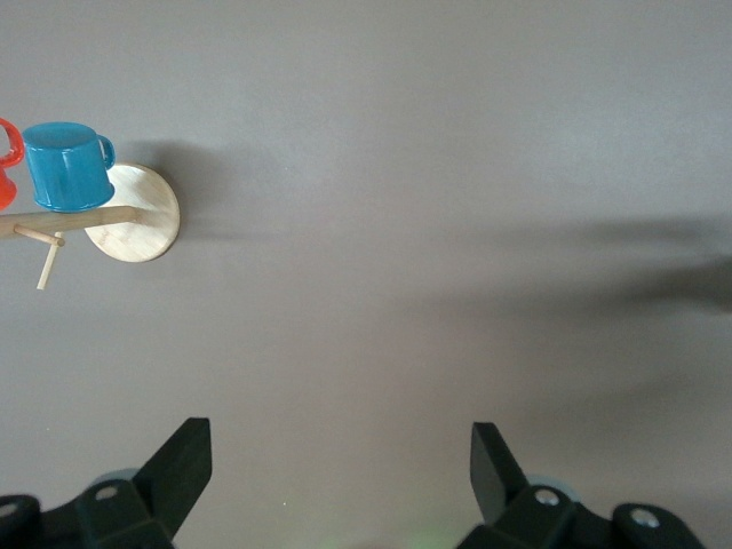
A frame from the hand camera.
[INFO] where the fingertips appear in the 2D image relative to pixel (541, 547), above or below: Above
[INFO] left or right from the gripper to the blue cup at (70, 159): Left
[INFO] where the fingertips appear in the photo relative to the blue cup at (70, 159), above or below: Below
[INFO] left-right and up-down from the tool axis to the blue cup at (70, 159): Left by 28 cm, then up by 16 cm
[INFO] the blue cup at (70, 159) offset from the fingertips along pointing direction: 28 cm
